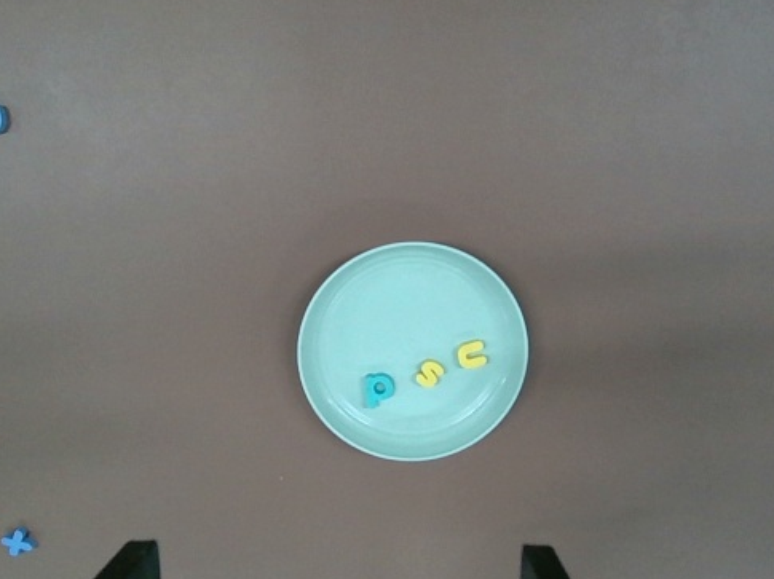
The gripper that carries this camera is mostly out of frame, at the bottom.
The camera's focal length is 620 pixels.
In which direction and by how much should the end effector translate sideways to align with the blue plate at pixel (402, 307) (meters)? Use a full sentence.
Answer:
The TCP must translate sideways to align with the blue plate, by 0.028 m to the right.
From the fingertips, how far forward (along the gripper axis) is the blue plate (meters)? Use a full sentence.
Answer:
Along the gripper's pointing direction, the blue plate lies ahead of the fingertips by 0.385 m.
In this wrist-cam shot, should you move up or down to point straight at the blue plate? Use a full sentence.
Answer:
Judging by the wrist camera, the tool tip reaches alignment with the blue plate by moving up.
